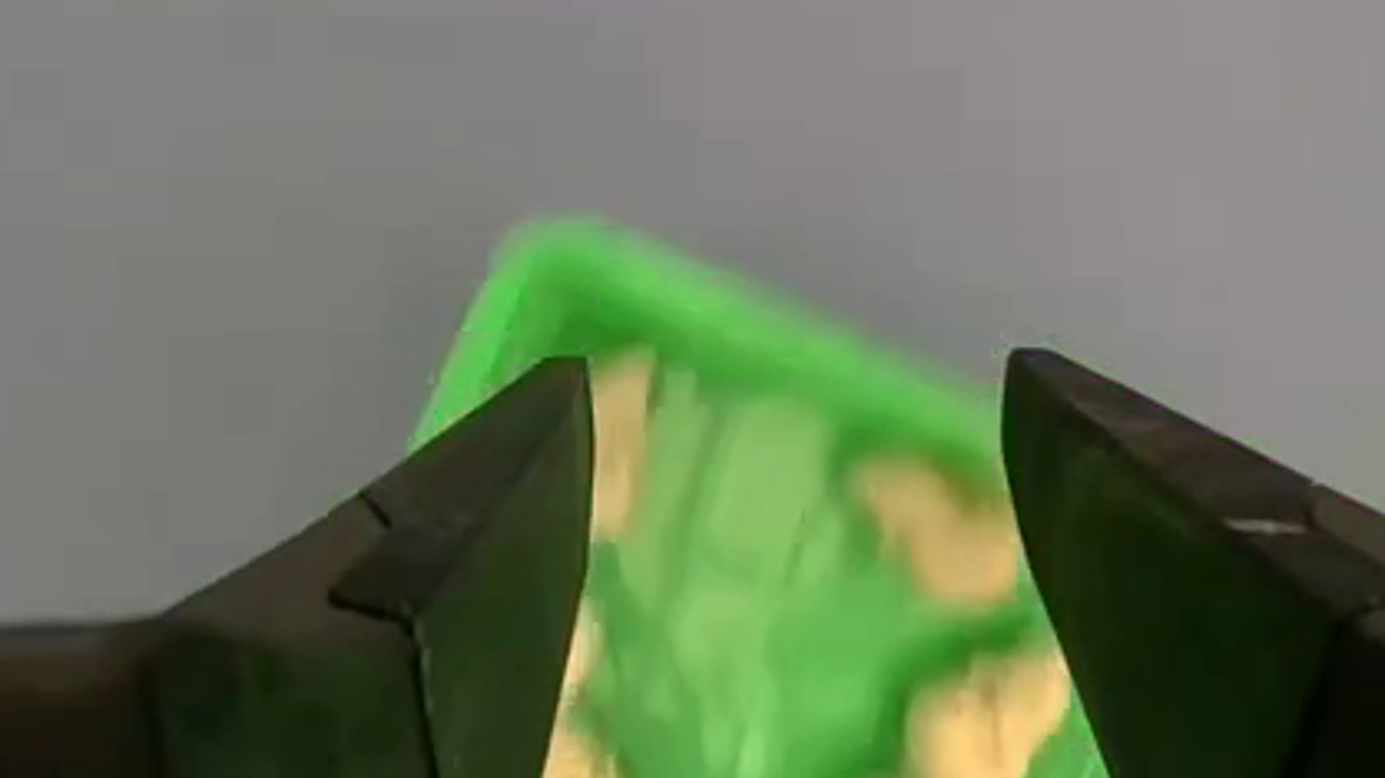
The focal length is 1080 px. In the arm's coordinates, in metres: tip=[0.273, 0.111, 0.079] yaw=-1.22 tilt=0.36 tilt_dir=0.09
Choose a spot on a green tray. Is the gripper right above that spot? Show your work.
Green tray: pixel (733, 468)
Spot straight below the gripper: (755, 379)
Error right in the picture ≈ 0.005 m (as if seen from straight overhead; perspective puts the point's pixel left of the landing spot)
Error up in the picture ≈ -0.024 m
Picture right, in the arm's axes = (cos(yaw), sin(yaw)) = (cos(-1.22), sin(-1.22)) = (0.344, -0.939)
Picture up, in the arm's axes = (-sin(yaw), cos(yaw)) = (0.939, 0.344)
Move = error right * picture right + error up * picture up = 0.005 * (0.344, -0.939) + (-0.024) * (0.939, 0.344) = (-0.021, -0.013) m
Target = tip + move = (0.273, 0.111) + (-0.021, -0.013) = (0.252, 0.098) m
Length of the move = sqrt((-0.021)^2 + (-0.013)^2) = 0.025 m
Lined up (within 0.02 m)? 0.025 >= 0.02, so no
